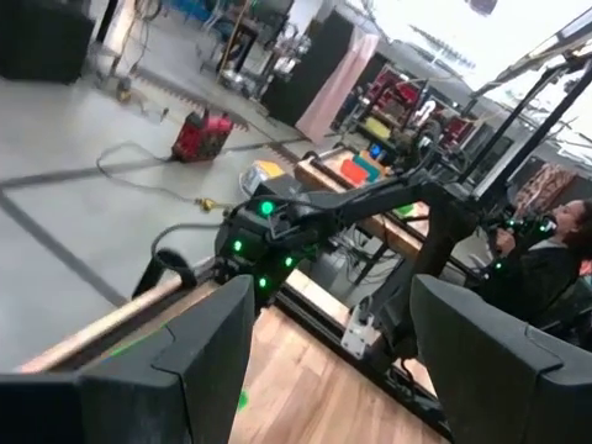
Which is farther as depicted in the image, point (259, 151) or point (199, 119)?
point (259, 151)

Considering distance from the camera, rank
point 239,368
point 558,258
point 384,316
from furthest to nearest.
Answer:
point 558,258 > point 384,316 > point 239,368

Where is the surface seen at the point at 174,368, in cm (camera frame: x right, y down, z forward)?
(-1.8, 2.2, 5.9)

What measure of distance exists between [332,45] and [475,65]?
1.80m

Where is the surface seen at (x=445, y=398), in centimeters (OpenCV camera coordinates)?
(3.3, 3.9, 8.6)

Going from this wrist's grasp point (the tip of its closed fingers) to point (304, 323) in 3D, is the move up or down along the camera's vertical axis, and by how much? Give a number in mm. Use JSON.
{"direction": "down", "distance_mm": 190}

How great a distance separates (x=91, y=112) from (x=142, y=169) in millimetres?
785

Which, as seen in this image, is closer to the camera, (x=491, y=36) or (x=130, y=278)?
(x=130, y=278)

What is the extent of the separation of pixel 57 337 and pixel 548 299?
7.024 feet

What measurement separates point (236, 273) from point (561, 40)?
3713 millimetres

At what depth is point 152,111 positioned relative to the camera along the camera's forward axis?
3.88 meters

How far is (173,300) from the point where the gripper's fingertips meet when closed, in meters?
0.61

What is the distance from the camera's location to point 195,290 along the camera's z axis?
736 mm

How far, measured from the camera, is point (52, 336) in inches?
58.17

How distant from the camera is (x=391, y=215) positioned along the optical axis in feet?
6.39

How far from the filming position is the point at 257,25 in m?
5.40

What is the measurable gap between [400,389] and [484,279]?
1263mm

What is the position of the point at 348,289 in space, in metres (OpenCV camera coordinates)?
(0.364, 0.467, 2.767)

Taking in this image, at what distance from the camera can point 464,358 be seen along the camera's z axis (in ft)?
0.26

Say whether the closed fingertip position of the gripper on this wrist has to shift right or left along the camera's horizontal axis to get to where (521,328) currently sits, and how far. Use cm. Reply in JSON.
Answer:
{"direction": "right", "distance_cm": 3.0}

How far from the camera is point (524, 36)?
4260 millimetres

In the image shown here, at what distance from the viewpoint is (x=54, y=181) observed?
223.9cm

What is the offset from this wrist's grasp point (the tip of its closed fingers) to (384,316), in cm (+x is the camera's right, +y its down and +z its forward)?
(16.6, 17.0, 69.1)

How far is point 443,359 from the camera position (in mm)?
87

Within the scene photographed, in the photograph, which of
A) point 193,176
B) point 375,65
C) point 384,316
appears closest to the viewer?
point 384,316

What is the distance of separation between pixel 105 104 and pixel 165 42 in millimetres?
2599
